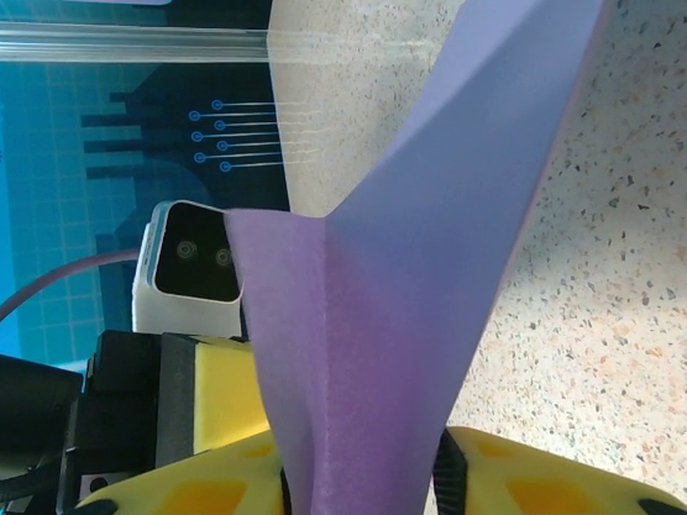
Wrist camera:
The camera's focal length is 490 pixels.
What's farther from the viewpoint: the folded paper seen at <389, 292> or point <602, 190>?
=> Point <602, 190> is farther.
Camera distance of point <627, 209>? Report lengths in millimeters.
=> It's about 157 mm away.
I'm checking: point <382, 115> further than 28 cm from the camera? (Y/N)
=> Y
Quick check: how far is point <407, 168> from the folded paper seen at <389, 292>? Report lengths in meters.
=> I'd say 0.024 m.
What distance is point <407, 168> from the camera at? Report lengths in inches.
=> Point <407, 168> sits about 3.5 in away.
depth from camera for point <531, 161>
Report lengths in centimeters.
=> The depth is 8.6 cm.
